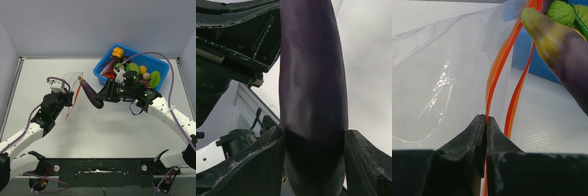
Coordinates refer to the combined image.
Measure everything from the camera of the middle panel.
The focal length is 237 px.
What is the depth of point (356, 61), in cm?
41.5
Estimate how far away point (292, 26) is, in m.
0.142
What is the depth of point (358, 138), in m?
0.116
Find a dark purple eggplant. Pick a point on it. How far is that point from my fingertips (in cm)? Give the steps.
Where the fingertips would meet: at (315, 131), depth ≈ 14.9 cm
Dark purple eggplant: at (312, 76), depth ≈ 13.8 cm
Ahead = object depth - fingertip depth = 13.8 - 14.9 = -1.1 cm
Right of the fingertips ≈ -0.1 cm
Down from the fingertips ≈ -3.3 cm
Distance = sqrt(ahead^2 + right^2 + down^2) = sqrt((-1.1)^2 + (-0.1)^2 + (-3.3)^2) = 3.5 cm
